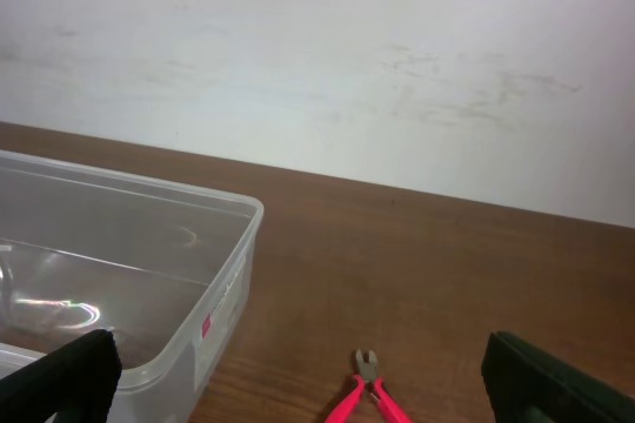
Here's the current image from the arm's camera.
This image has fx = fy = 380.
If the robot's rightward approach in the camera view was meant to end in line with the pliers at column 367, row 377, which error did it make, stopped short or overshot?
stopped short

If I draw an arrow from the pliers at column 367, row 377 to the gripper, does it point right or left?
left

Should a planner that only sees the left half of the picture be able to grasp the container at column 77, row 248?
yes

